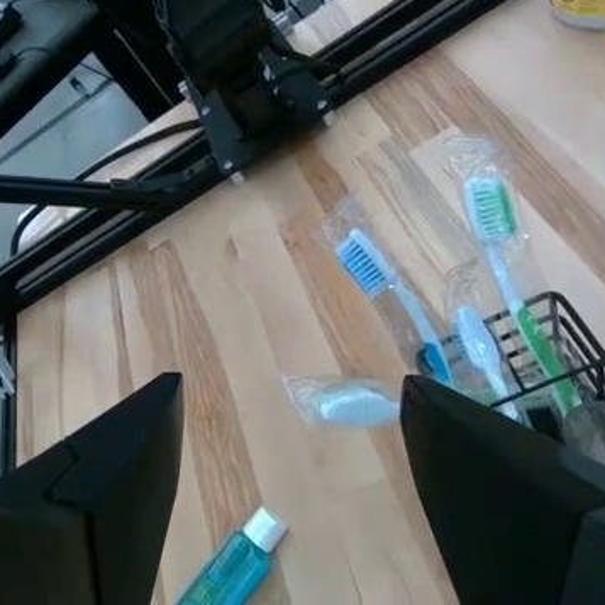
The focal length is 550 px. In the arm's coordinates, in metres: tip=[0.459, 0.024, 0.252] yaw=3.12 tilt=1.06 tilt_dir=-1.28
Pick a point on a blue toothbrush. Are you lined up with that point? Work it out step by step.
Blue toothbrush: at (363, 260)
Spot straight below the gripper: (495, 584)
Gap right in the image ≈ -0.005 m
Gap up in the image ≈ 0.112 m
Image right, in the arm's axes = (cos(yaw), sin(yaw)) = (cos(3.12), sin(3.12)) = (-1.000, 0.022)
Image up, in the arm's axes = (-sin(yaw), cos(yaw)) = (-0.022, -1.000)
Move = gap right · image right + gap up · image up = -0.005 · (-1.000, 0.022) + 0.112 · (-0.022, -1.000) = (0.003, -0.112) m
New position = tip + move = (0.459, 0.024) + (0.003, -0.112) = (0.462, -0.088) m
Length of the move = √(0.003² + (-0.112)²) = 0.112 m
Lined up (within 0.02 m)? 0.112 ≥ 0.02, so no
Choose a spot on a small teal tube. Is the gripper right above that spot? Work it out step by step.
Small teal tube: at (231, 577)
Spot straight below the gripper: (495, 584)
Gap right in the image ≈ -0.154 m
Gap up in the image ≈ 0.014 m
Image right, in the arm's axes = (cos(yaw), sin(yaw)) = (cos(3.12), sin(3.12)) = (-1.000, 0.022)
Image up, in the arm's axes = (-sin(yaw), cos(yaw)) = (-0.022, -1.000)
Move = gap right · image right + gap up · image up = -0.154 · (-1.000, 0.022) + 0.014 · (-0.022, -1.000) = (0.154, -0.017) m
New position = tip + move = (0.459, 0.024) + (0.154, -0.017) = (0.613, 0.007) m
Length of the move = √(0.154² + (-0.017)²) = 0.155 m
Lined up (within 0.02 m)? 0.155 ≥ 0.02, so no
